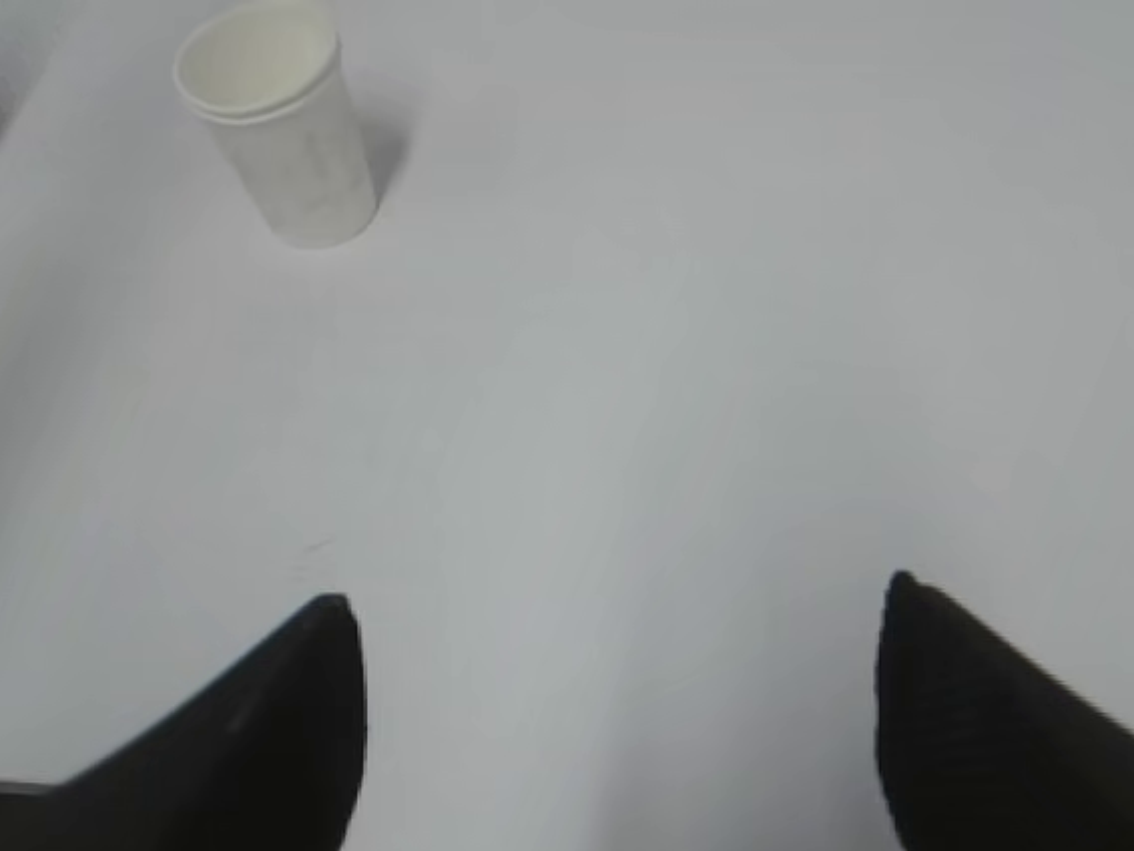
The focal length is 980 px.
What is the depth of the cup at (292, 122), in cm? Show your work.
Real size ≈ 6.0 cm
Opposite edges: (215, 141), (352, 108)
Size in the image = √((352 − 215)² + (141 − 108)²) = 141 px
Distance from the camera = focal length × real size ÷ size in the image = 980 × 6.0 ÷ 141 = 41.7 cm
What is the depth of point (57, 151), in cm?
52.8
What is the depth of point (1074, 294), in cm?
43.9
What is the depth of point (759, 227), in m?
0.473
